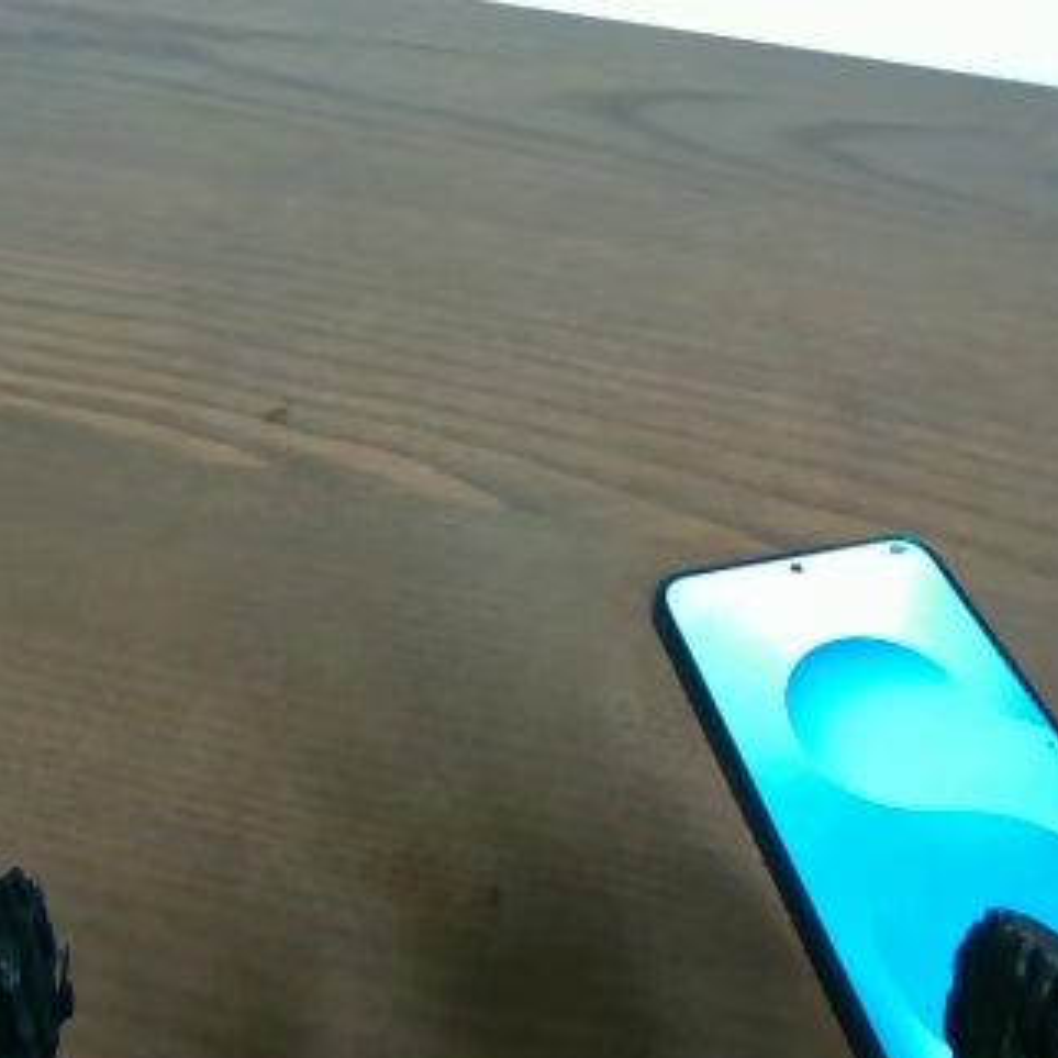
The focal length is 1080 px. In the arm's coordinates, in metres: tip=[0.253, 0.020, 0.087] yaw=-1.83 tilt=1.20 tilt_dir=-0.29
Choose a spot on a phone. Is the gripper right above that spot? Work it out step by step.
Phone: pixel (934, 819)
Spot straight below the gripper: below the picture
Error right in the picture: about 0.096 m
Error up in the picture: about 0.075 m
Picture right, in the arm's axes = (cos(yaw), sin(yaw)) = (cos(-1.83), sin(-1.83)) = (-0.256, -0.967)
Picture up, in the arm's axes = (-sin(yaw), cos(yaw)) = (0.967, -0.256)
Move = error right * picture right + error up * picture up = 0.096 * (-0.256, -0.967) + 0.075 * (0.967, -0.256) = (0.048, -0.112) m
Target = tip + move = (0.253, 0.020) + (0.048, -0.112) = (0.301, -0.092) m
Length of the move = sqrt(0.048^2 + (-0.112)^2) = 0.122 m
Lined up (within 0.02 m)? 0.122 >= 0.02, so no
